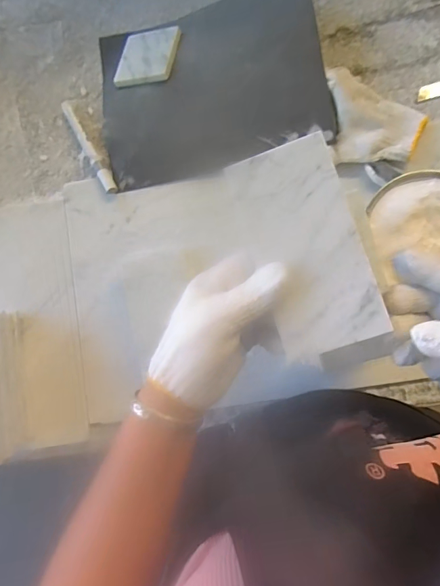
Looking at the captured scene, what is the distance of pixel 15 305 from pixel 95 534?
1.013 ft

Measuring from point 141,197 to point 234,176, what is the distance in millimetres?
237

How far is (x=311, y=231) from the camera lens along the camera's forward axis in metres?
0.295

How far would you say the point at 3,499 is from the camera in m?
1.307

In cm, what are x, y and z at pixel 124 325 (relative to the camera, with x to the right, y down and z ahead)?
(-11.4, 3.8, 48.8)

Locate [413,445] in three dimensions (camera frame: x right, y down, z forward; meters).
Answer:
(0.115, 0.091, 0.242)

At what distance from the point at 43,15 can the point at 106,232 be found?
1.044 feet

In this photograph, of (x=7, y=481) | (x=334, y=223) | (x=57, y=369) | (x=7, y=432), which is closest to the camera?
(x=334, y=223)

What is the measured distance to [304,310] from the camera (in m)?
0.299

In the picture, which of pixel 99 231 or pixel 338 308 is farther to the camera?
pixel 99 231

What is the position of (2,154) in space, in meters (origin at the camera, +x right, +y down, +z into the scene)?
(-0.290, -0.184, 0.543)

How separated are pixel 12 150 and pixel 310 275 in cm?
45.7

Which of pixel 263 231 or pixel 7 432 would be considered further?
pixel 7 432

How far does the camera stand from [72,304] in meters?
0.509

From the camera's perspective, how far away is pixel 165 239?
507 mm

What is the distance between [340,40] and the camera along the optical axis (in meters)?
0.529

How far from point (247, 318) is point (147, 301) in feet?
0.712

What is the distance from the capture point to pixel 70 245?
51.3 cm

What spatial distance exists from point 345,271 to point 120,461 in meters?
0.219

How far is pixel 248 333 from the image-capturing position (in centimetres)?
33.6

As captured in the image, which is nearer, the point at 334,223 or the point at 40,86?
the point at 334,223

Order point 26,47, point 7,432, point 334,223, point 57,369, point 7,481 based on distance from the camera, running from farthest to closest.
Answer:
point 7,481 > point 26,47 > point 57,369 > point 7,432 > point 334,223

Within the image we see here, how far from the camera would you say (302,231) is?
11.67 inches
